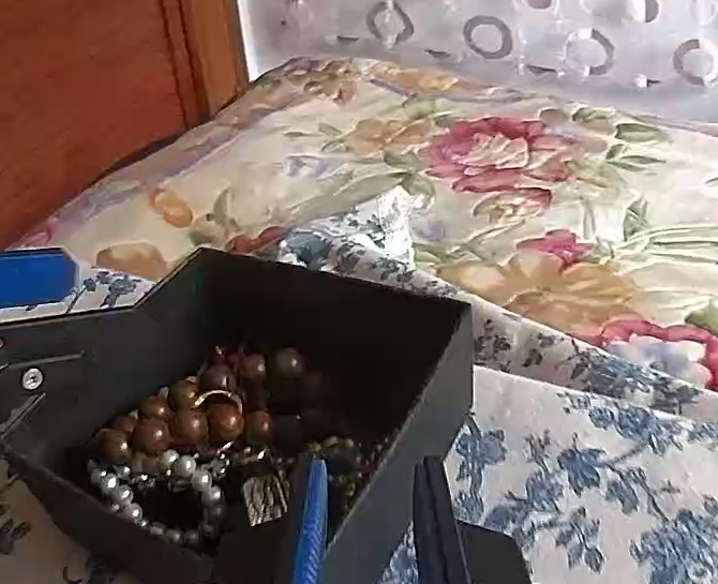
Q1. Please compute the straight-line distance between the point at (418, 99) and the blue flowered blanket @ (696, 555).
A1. 122 cm

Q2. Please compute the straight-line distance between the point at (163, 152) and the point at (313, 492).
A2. 111 cm

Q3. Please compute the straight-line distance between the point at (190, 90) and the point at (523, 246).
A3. 87 cm

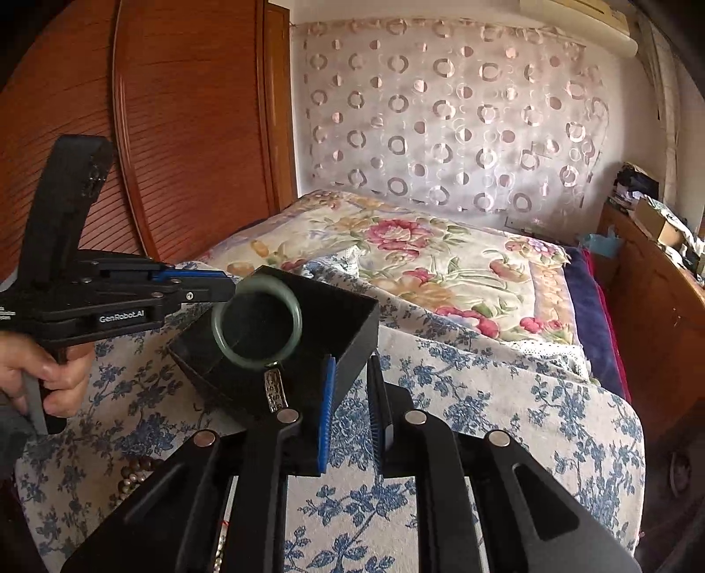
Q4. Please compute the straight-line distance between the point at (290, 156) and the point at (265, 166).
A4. 102 cm

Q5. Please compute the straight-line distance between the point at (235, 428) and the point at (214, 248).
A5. 85 cm

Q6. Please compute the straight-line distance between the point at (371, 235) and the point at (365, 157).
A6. 114 cm

